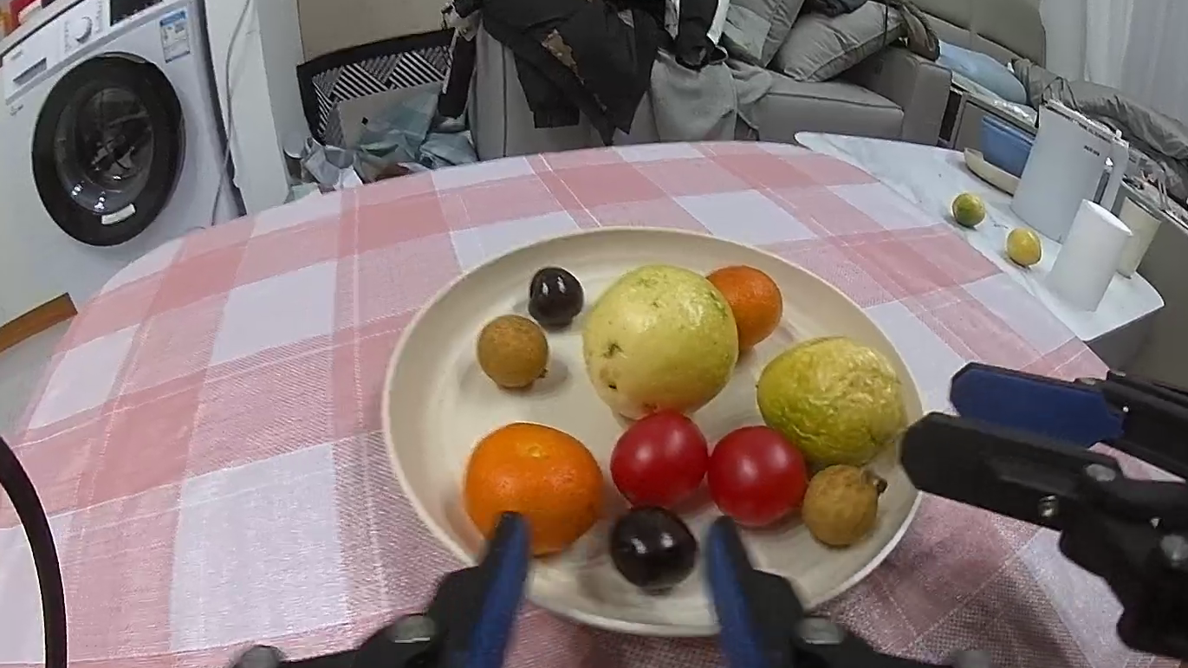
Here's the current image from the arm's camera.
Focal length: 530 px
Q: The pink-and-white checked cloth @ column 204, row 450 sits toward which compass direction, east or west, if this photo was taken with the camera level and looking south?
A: east
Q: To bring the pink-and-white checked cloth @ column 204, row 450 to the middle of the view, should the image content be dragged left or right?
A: right
